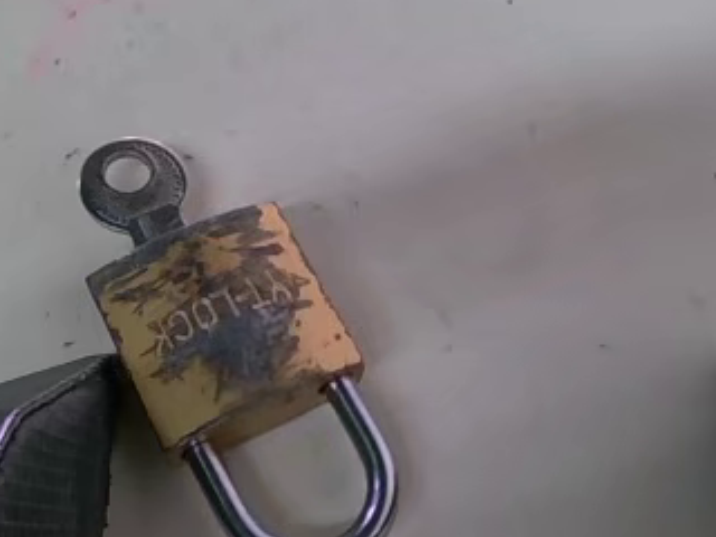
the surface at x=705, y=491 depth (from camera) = 10 cm
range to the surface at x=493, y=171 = 11 cm
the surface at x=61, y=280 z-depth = 11 cm
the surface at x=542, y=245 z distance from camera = 11 cm
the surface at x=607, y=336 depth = 10 cm
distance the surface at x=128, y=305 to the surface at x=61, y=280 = 2 cm
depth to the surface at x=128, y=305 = 10 cm
